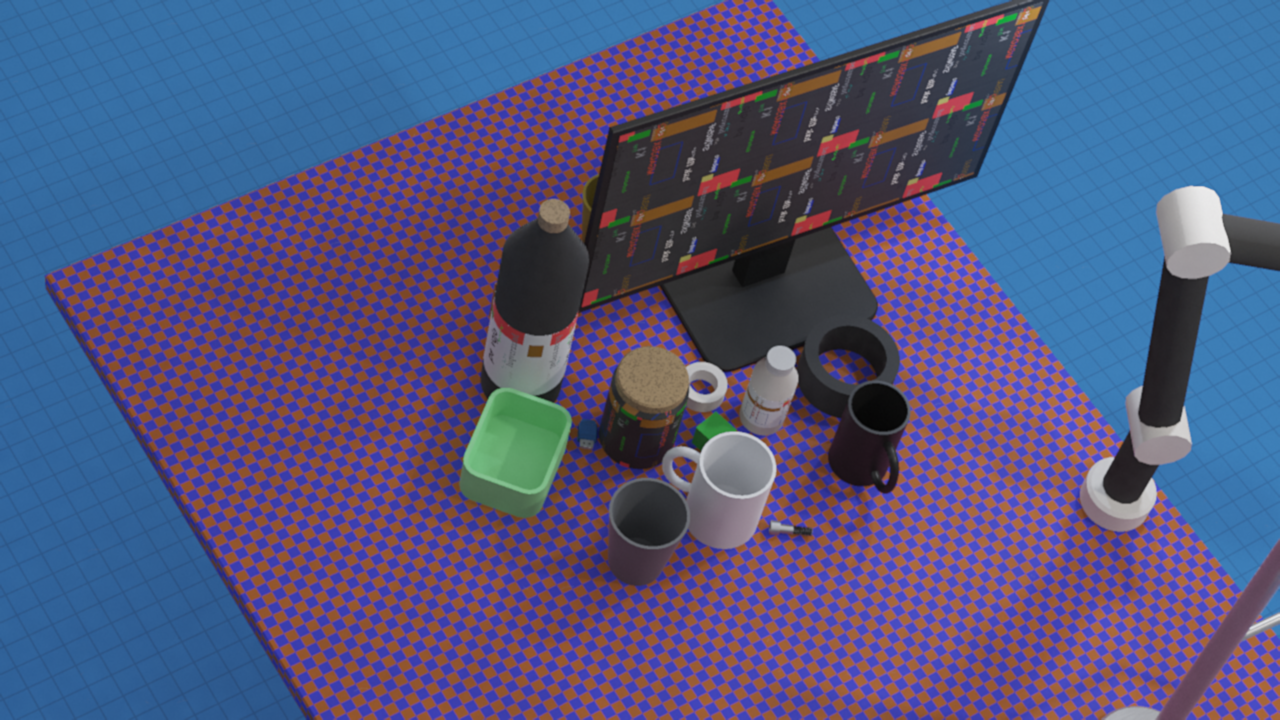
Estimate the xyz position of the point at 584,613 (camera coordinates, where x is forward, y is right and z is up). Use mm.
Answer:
(2806, -57, -260)

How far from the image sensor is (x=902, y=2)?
428.8 cm

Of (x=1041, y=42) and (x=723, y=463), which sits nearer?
(x=723, y=463)

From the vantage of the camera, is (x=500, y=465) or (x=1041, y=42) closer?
(x=500, y=465)

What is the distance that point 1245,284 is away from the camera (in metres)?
4.079

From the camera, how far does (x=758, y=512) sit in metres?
2.833

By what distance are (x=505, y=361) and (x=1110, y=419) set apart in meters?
1.337

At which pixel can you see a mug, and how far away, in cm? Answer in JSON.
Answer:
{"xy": [870, 436], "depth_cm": 285.5}

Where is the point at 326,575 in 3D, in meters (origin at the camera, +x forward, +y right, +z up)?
(2.787, -0.319, -0.219)

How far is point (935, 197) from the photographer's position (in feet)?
13.402

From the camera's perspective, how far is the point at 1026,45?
9.441ft

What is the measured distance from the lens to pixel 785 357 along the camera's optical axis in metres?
2.874

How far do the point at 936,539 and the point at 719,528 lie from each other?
24.7 cm

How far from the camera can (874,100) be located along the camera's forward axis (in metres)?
2.820

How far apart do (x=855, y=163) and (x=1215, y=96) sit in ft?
5.026

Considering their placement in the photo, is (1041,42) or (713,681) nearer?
(713,681)

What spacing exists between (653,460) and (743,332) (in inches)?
8.16

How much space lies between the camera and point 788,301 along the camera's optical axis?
304.5 cm
